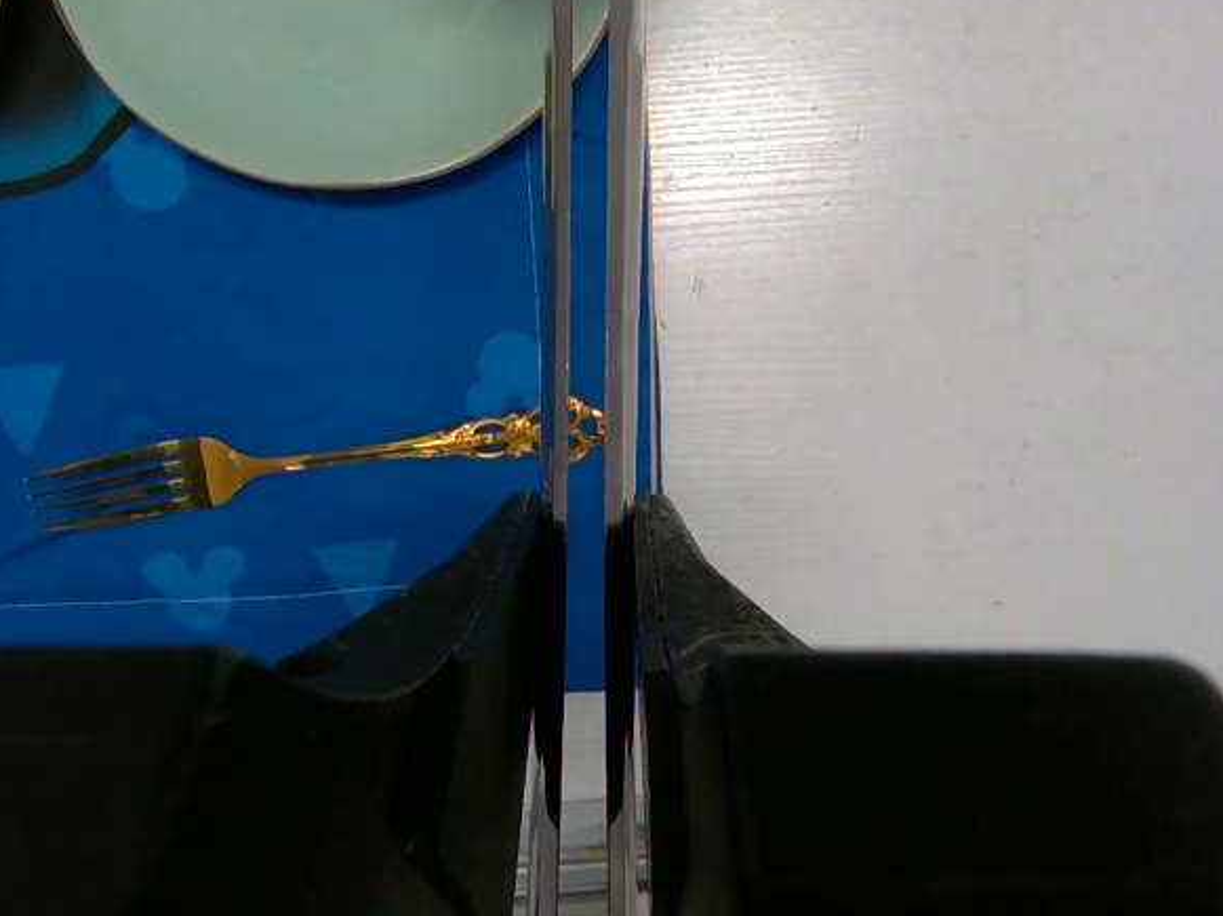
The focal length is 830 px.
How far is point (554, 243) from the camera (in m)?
0.303
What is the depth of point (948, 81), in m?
0.306
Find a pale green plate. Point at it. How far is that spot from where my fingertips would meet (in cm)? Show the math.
Where the fingertips would meet: pixel (590, 511), depth ~ 14.9 cm
Pale green plate: pixel (306, 43), depth ~ 28.4 cm
Ahead = object depth - fingertip depth = 28.4 - 14.9 = 13.5 cm
Right of the fingertips ~ -10.3 cm
Down from the fingertips ~ -14.7 cm
Distance = sqrt(ahead**2 + right**2 + down**2) = sqrt(13.5**2 + (-10.3)**2 + (-14.7)**2) = 22.5 cm
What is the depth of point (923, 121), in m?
0.307
